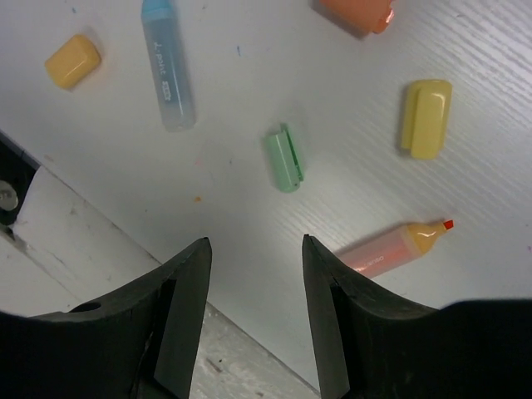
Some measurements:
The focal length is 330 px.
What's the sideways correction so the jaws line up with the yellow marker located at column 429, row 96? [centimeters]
right 10 cm
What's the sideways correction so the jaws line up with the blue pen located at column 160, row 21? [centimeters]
left 7 cm
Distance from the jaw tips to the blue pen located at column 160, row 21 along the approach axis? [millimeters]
154 mm
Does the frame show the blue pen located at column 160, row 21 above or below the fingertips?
above
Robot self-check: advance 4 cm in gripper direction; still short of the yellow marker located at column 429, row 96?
yes
